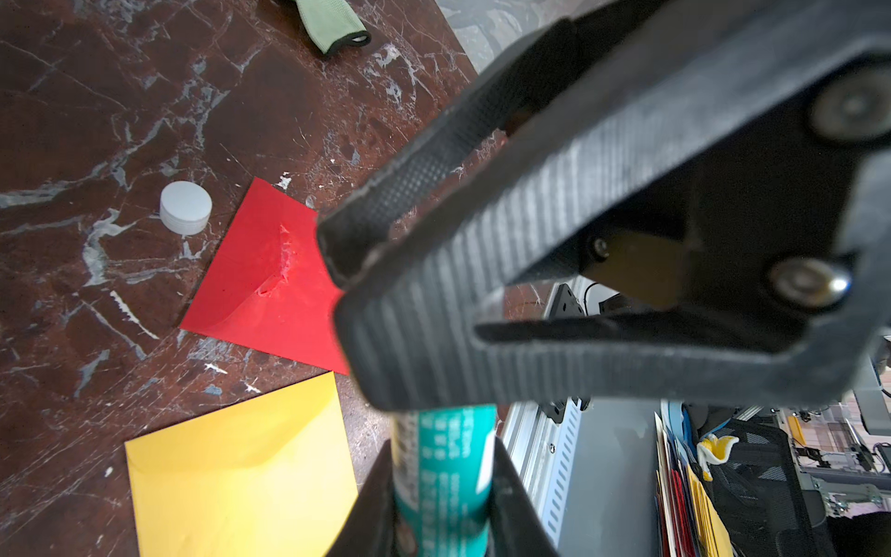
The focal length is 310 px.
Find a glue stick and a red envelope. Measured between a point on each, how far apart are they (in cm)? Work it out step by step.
Glue stick: pixel (444, 462), depth ≈ 5.8 cm
Red envelope: pixel (270, 289), depth ≈ 21.6 cm
Difference across the image ≈ 12.2 cm
Depth difference = 21.6 - 5.8 = 15.8 cm
Total distance = √(difference across the image² + depth difference²) = √(12.2² + 15.8²) = 20.0 cm
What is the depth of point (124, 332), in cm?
16.7
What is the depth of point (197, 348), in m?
0.185
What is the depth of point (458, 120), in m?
0.073
